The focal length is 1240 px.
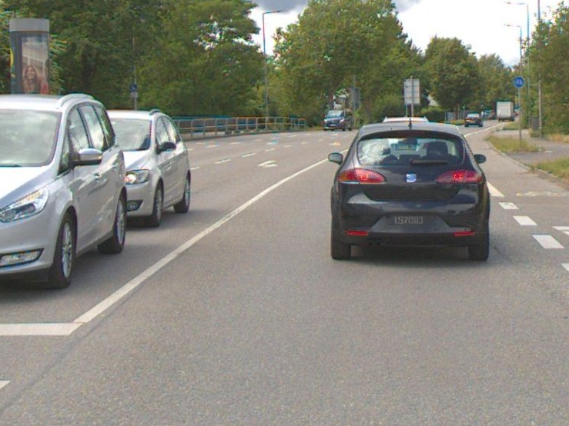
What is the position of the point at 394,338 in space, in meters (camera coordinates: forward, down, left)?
(8.66, 0.83, -0.76)

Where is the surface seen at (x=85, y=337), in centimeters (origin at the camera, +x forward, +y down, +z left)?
(889, 82, 137)

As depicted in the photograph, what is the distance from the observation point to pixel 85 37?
6621cm

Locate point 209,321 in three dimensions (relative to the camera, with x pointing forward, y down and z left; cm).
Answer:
(944, 77, 55)

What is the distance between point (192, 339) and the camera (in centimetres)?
882

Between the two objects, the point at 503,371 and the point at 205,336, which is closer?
the point at 503,371

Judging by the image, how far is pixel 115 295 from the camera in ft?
36.0

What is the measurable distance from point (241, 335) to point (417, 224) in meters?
4.03

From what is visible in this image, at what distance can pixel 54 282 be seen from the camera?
36.7ft

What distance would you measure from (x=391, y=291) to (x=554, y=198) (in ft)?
41.4

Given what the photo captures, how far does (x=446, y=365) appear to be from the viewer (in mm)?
7815

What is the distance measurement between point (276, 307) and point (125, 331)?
5.08 ft

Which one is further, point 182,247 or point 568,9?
point 568,9

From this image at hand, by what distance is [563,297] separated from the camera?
10571 millimetres

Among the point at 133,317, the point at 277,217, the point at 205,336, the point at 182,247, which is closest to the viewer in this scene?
the point at 205,336

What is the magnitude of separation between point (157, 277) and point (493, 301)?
340 centimetres

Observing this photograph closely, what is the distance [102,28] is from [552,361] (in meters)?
61.0

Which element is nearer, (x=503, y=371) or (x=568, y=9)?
(x=503, y=371)

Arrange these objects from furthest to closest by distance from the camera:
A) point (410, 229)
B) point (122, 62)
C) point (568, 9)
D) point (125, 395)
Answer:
point (122, 62) → point (568, 9) → point (410, 229) → point (125, 395)

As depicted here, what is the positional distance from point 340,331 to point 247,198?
14.3 metres

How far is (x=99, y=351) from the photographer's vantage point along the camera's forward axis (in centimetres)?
840

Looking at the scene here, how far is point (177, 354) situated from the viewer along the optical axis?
8.31 m

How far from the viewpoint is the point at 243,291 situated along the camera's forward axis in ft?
36.9
